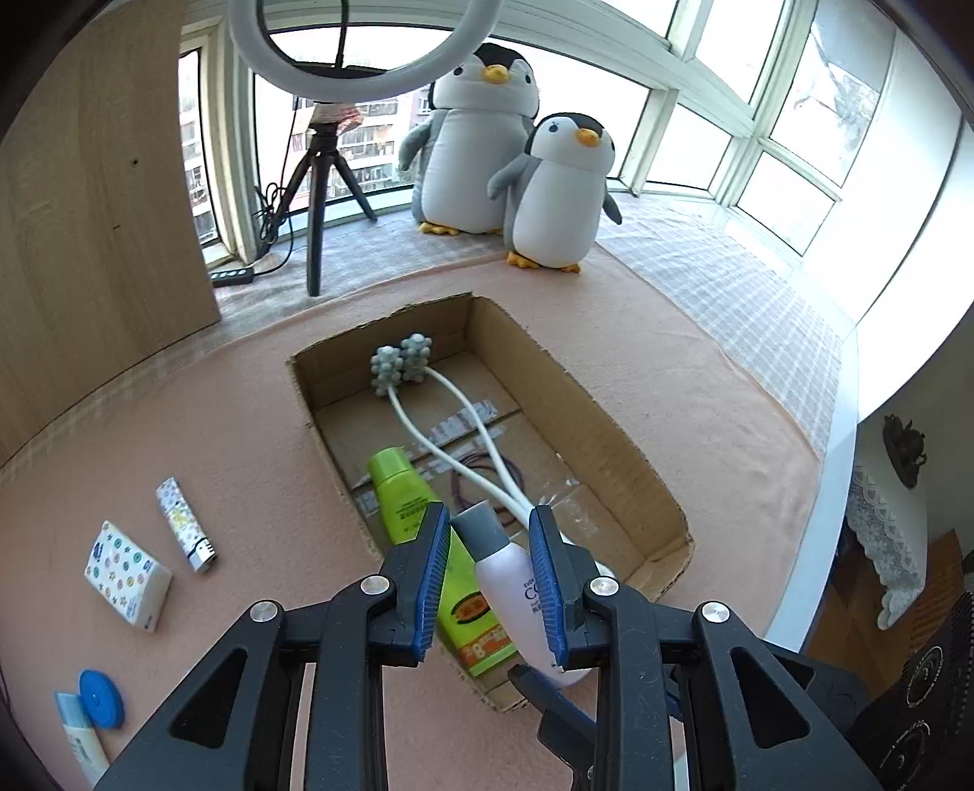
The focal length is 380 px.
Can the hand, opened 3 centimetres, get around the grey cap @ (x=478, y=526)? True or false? True
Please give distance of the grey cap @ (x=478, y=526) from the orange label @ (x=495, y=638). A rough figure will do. Approximately 13 centimetres
